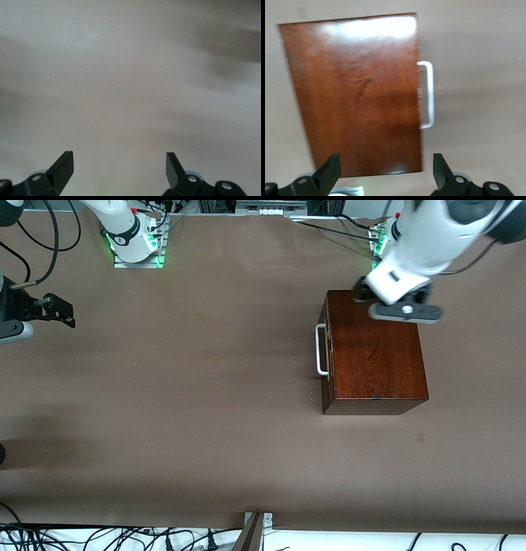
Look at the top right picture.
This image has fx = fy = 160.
- ok so the surface at [459, 57] and the surface at [348, 108], which one is further away from the camera in this shot
- the surface at [459, 57]
- Depth of the handle at [430, 94] from the viewer? Round it.
- 21 inches
- Checking: how far is the surface at [287, 178] from my camera right now? Round it.
- 25 inches
- How much greater is the camera distance to the surface at [268, 126] than to the surface at [406, 62]? Round it.
- 10 inches
- Is the surface at [384, 132] or is the surface at [429, 153] the farther one from the camera?
- the surface at [429, 153]
- what is distance between the surface at [287, 178] and the handle at [430, 94]
Round it.
- 26 inches
